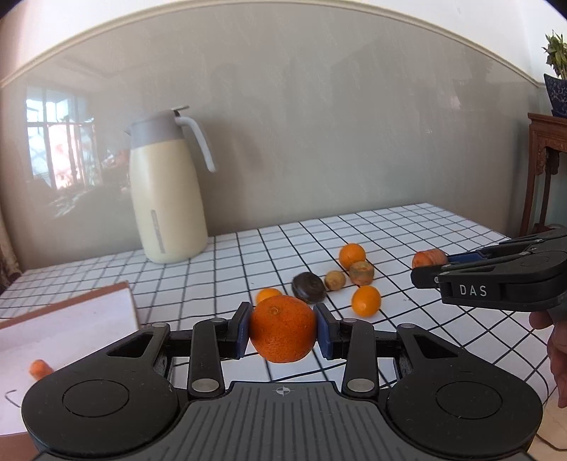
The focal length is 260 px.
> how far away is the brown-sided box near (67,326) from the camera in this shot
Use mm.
~265 mm
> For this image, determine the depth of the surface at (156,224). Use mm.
~419 mm
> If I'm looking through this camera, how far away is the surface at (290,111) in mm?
~539 mm
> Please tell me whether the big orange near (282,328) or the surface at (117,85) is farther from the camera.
the surface at (117,85)
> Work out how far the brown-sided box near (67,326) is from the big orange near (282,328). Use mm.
~341 mm
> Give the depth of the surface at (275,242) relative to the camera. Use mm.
~508 mm
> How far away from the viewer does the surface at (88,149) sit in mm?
~458 mm
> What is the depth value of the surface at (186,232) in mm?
~450 mm
